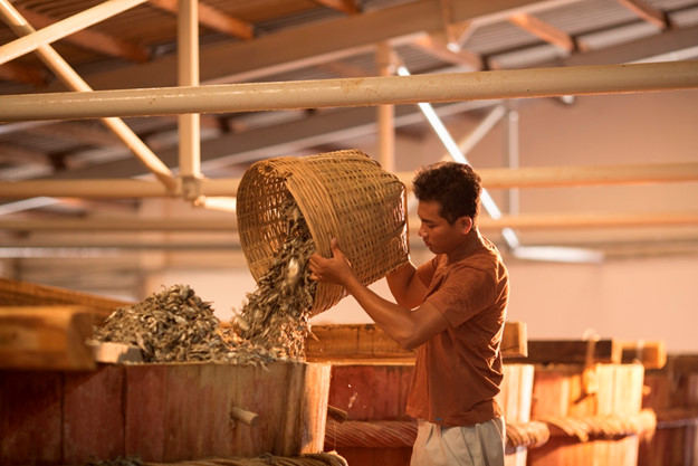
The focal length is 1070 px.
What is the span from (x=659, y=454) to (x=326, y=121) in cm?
765

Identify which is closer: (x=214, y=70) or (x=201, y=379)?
(x=201, y=379)

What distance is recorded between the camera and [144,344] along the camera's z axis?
302 centimetres

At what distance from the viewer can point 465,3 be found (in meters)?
9.31

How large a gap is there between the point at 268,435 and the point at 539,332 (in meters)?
13.2

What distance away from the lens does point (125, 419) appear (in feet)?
9.14

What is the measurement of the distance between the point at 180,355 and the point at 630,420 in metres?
3.63

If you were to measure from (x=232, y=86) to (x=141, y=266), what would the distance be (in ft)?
43.6

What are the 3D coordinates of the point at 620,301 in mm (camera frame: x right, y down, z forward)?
(3875, 973, 15211)

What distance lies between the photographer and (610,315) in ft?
50.0

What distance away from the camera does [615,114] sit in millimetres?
15008

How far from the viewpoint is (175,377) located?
2869 mm

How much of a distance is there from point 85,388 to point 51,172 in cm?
1165

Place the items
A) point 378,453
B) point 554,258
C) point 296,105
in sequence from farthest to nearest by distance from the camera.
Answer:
point 554,258 > point 296,105 > point 378,453

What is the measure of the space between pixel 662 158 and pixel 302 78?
5.65m

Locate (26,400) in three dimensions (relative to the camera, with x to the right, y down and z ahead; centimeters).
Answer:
(-81, 42, 268)

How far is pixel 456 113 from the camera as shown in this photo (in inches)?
618

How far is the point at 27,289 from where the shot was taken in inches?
138

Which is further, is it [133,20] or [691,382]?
[133,20]

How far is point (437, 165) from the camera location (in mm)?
3506

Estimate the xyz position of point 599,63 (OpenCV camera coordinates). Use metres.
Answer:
(2.96, -2.01, 12.61)

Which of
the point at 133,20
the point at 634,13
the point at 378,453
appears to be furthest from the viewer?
the point at 634,13

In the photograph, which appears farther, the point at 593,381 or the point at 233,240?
the point at 233,240
